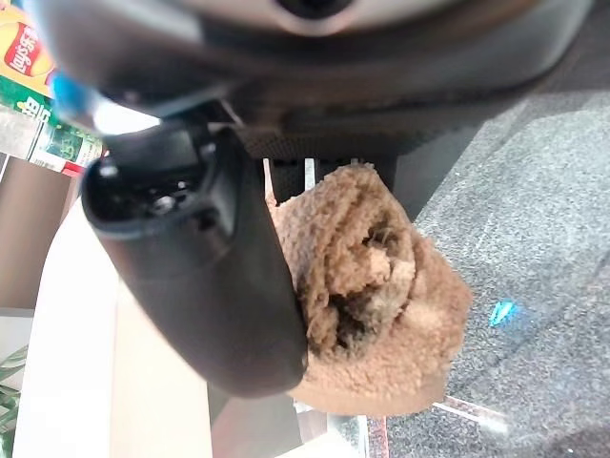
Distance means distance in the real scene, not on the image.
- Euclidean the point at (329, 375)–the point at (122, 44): 9.4 cm
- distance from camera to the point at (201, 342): 7.7 cm
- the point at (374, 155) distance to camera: 7.9 cm
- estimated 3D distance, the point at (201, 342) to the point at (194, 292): 1.9 cm
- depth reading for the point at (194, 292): 6.6 cm
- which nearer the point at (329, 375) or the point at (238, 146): The point at (238, 146)
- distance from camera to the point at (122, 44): 4.4 cm
